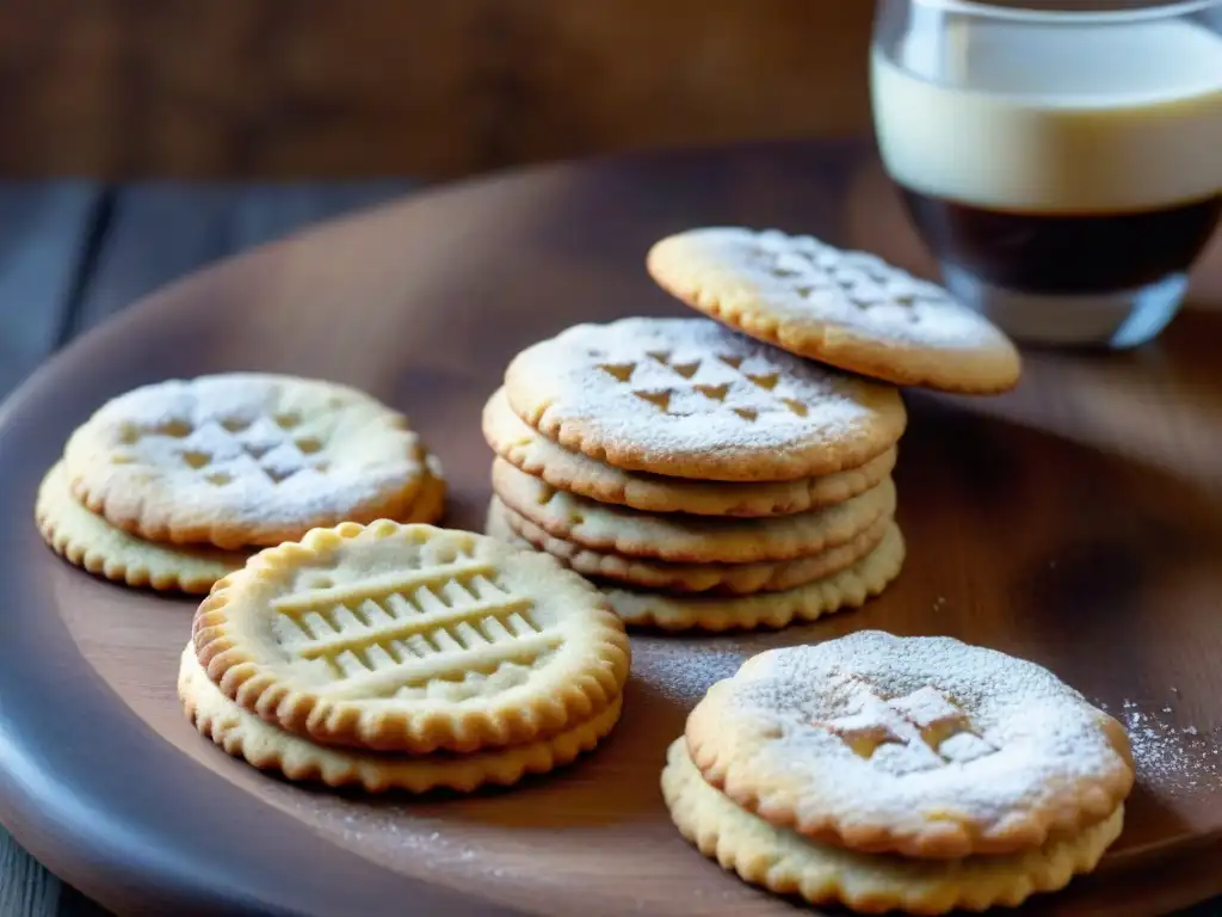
For this image, determine the depth of the stack of cookies at pixel (733, 429). (Unit: inches) 17.3 in
For pixel (1123, 343) and the cookie with diamond pattern at pixel (912, 749), how much farther from the camera is the first? (Unit: inches) 6.8 in
Distance between the cookie at pixel (372, 765) and the stack of cookies at pixel (733, 429) please
(Unit: inches) 3.4 in
The cookie at pixel (372, 765) nearer to the lens than pixel (550, 288)? (yes/no) yes
Camera-to-pixel (352, 765) range? (Unit: inches) 15.5 in
